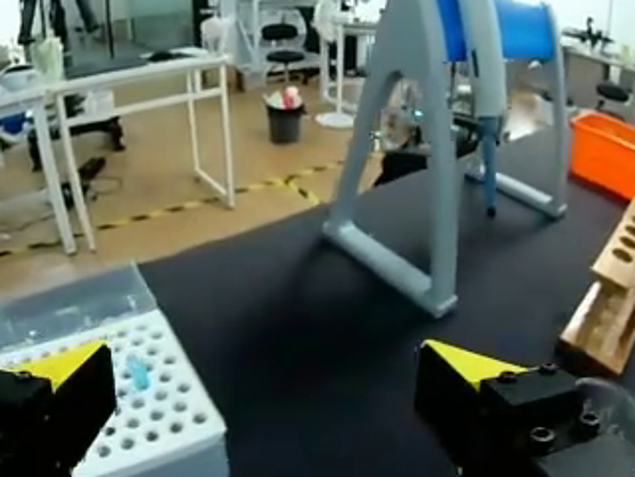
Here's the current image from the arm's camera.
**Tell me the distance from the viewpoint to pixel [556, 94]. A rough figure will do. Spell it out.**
four hundred fifty millimetres

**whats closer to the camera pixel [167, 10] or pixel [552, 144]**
pixel [552, 144]

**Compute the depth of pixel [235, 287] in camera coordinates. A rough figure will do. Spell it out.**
three hundred seventy-eight millimetres

